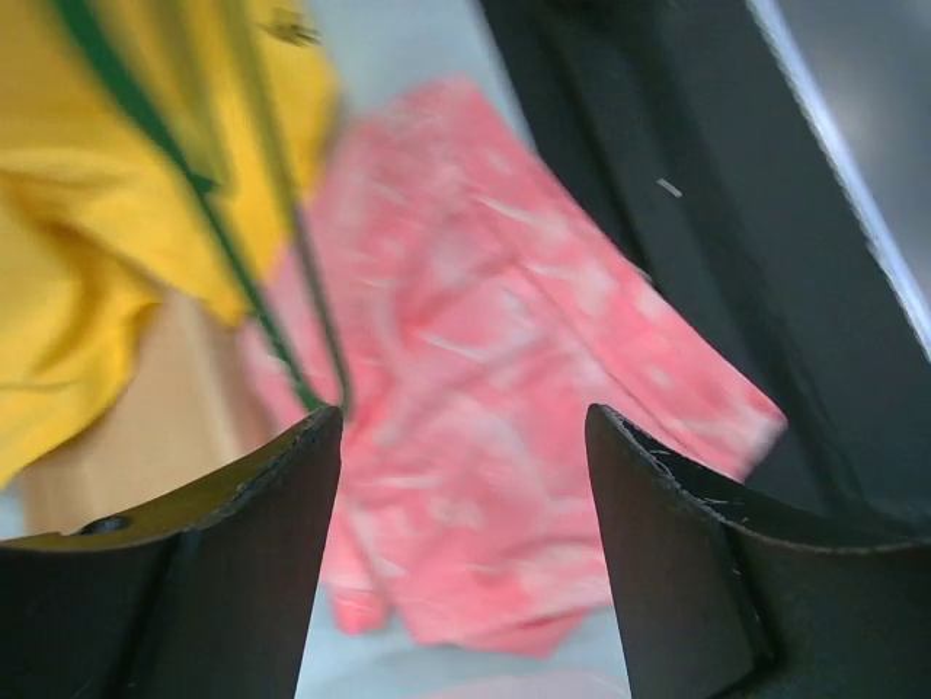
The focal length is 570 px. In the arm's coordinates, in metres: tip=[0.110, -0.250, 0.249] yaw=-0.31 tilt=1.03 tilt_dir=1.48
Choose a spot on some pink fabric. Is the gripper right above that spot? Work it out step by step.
Pink fabric: pixel (492, 316)
Going straight down, the gripper lands at: (594, 416)
Error right in the picture: about -0.054 m
Error up in the picture: about 0.064 m
Picture right, in the arm's axes = (cos(yaw), sin(yaw)) = (cos(-0.31), sin(-0.31)) = (0.952, -0.305)
Picture up, in the arm's axes = (-sin(yaw), cos(yaw)) = (0.305, 0.952)
Move = error right * picture right + error up * picture up = -0.054 * (0.952, -0.305) + 0.064 * (0.305, 0.952) = (-0.032, 0.077) m
New position = tip + move = (0.110, -0.250) + (-0.032, 0.077) = (0.078, -0.173) m
Length of the move = sqrt((-0.032)^2 + 0.077^2) = 0.083 m
Lined up (within 0.02 m)? 0.083 >= 0.02, so no
